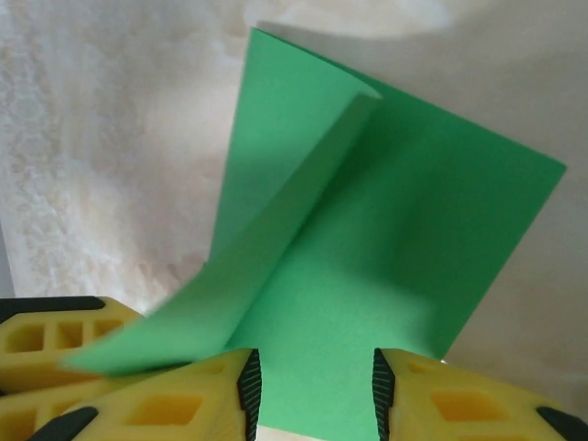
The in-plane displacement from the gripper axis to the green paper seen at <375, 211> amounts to 1.5 centimeters to the right and 3.2 centimeters up.
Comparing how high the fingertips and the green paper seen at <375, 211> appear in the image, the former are lower.
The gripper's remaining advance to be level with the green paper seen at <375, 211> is 2.1 centimeters.
